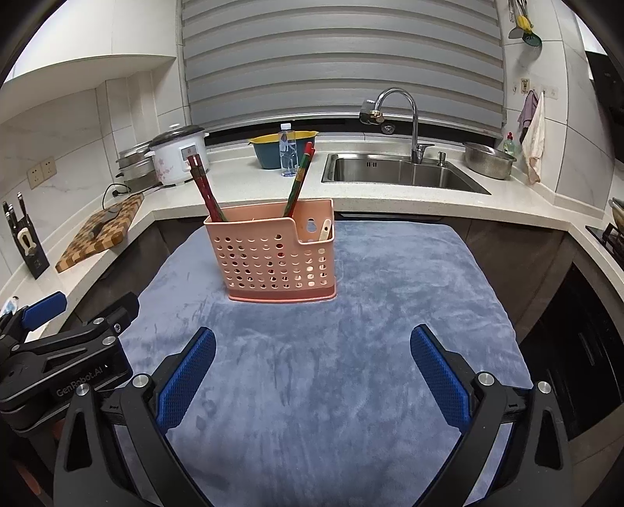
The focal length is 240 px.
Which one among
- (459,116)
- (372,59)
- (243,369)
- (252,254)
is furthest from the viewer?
(459,116)

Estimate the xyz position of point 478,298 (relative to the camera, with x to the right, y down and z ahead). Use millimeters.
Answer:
(284, 62, 342)

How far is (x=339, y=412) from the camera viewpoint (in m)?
0.233

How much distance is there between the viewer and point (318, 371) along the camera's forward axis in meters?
0.279

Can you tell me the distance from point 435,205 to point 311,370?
1.706 ft

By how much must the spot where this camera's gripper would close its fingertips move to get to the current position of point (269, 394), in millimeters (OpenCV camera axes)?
(-54, 123, 127)

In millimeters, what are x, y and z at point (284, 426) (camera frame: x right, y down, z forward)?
(-33, 183, 222)

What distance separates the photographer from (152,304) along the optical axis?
0.394 m

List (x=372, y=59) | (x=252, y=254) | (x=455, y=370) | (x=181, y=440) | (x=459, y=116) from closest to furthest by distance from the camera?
(x=455, y=370), (x=181, y=440), (x=252, y=254), (x=372, y=59), (x=459, y=116)

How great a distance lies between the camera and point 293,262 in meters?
0.344

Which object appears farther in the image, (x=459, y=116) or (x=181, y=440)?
(x=459, y=116)

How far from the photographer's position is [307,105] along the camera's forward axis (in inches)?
38.03

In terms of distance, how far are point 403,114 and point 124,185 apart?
138.7 cm

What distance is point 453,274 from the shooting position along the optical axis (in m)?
0.394

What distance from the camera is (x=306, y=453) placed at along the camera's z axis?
7.71 inches

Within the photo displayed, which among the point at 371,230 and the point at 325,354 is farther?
the point at 371,230

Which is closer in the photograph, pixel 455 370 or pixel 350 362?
pixel 455 370

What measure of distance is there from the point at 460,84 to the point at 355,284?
1167 mm

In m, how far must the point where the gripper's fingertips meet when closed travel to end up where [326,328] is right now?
0.209

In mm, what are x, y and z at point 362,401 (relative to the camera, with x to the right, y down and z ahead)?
(57, 159, 241)

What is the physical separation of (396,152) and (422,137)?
18.9cm

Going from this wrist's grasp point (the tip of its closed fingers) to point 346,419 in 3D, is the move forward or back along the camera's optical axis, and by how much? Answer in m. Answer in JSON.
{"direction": "forward", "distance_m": 0.095}

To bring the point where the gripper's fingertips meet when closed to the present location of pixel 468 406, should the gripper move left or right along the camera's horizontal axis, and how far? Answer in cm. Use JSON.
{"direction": "right", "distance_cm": 4.6}

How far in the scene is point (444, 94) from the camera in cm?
82.2

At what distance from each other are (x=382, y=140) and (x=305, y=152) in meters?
0.872

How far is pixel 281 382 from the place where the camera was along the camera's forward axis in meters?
0.269

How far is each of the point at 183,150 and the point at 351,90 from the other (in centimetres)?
77.8
